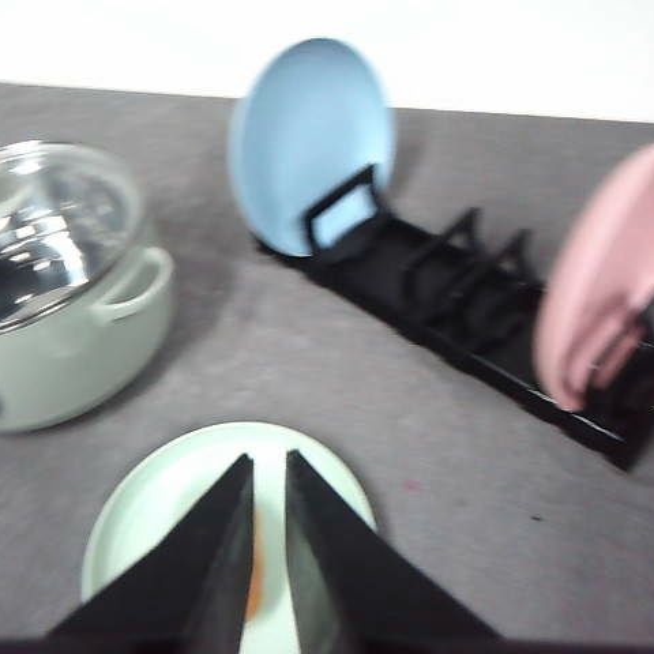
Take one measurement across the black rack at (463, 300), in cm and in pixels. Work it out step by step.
Physical size ≈ 12.7 cm
Opposite edges: (444, 359), (522, 231)
Apparent size = sqrt((522 - 444)^2 + (359 - 231)^2) = 150 px
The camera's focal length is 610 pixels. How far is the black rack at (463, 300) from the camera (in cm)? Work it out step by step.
Distance = focal length * physical size / apparent size = 610 * 12.7 / 150 = 51.6 cm
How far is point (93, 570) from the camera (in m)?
0.427
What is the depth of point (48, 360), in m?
0.462
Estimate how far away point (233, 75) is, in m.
0.869
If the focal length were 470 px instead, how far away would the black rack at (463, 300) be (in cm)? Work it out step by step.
Distance = focal length * physical size / apparent size = 470 * 12.7 / 150 = 39.8 cm
